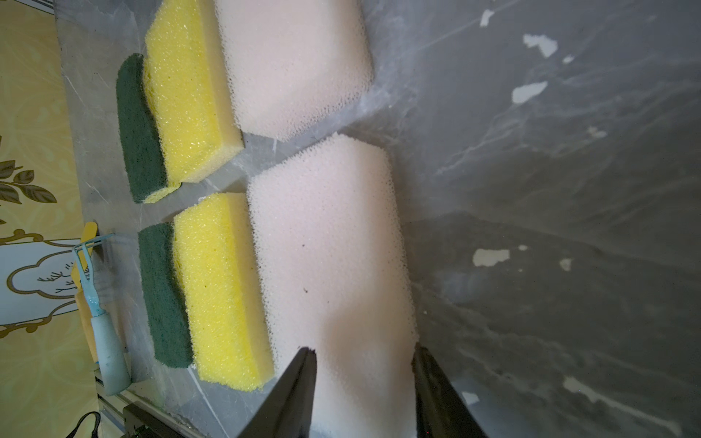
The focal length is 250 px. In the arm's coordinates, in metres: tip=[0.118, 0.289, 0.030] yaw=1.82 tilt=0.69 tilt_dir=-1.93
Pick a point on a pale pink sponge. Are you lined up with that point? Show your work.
Pale pink sponge: pixel (295, 46)
Going straight down, the gripper lands at: (389, 331)
Error right in the image ~ -0.035 m
Error up in the image ~ 0.118 m
Image right, in the arm's axes = (cos(yaw), sin(yaw)) = (cos(1.82), sin(1.82)) = (-0.247, 0.969)
Image up, in the arm's axes = (-sin(yaw), cos(yaw)) = (-0.969, -0.247)
Move = error right * image right + error up * image up = -0.035 * (-0.247, 0.969) + 0.118 * (-0.969, -0.247) = (-0.106, -0.063) m
Goal = tip + move = (0.118, 0.289) + (-0.106, -0.063) = (0.012, 0.226) m
Length of the move = sqrt((-0.106)**2 + (-0.063)**2) = 0.123 m
Lined up (within 0.02 m)? 0.123 >= 0.02, so no
